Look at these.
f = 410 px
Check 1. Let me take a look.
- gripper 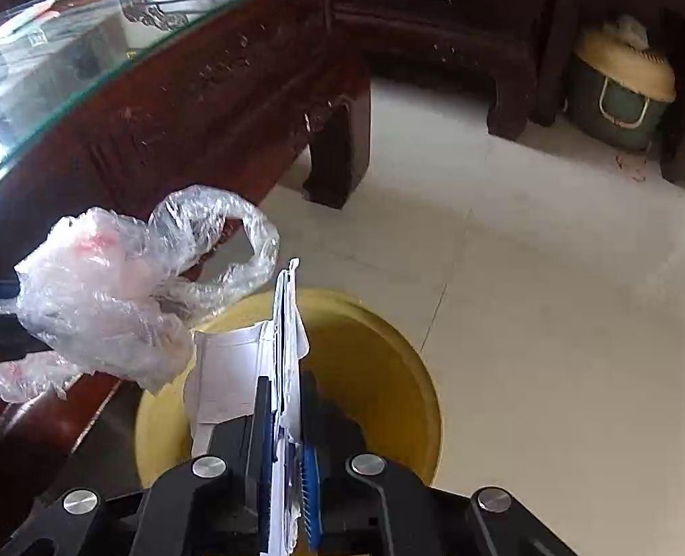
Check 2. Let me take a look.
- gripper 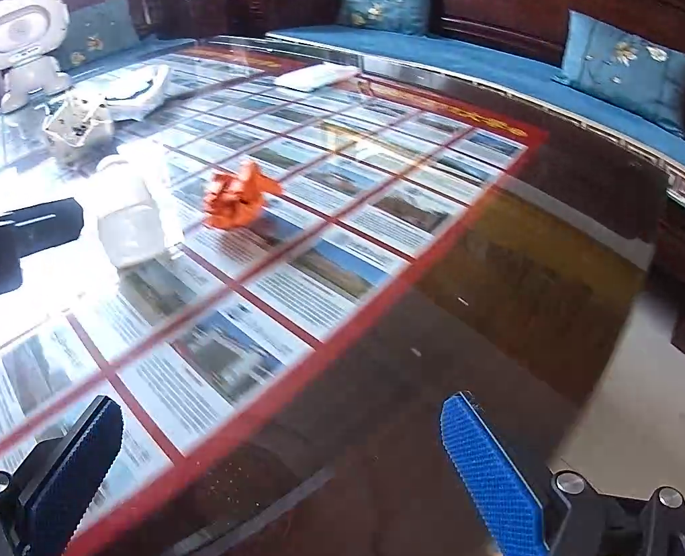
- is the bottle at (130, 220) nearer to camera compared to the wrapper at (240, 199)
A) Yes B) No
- A
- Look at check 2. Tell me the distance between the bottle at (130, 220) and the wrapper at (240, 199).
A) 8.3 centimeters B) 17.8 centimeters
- A
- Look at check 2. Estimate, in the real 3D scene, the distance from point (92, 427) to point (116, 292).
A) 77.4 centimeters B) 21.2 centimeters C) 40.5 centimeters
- B
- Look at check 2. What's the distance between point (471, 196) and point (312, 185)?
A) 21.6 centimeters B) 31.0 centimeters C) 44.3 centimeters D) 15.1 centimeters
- D
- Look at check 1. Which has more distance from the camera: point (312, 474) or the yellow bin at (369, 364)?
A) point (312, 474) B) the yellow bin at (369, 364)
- B
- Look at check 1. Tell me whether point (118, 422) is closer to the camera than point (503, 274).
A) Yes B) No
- A
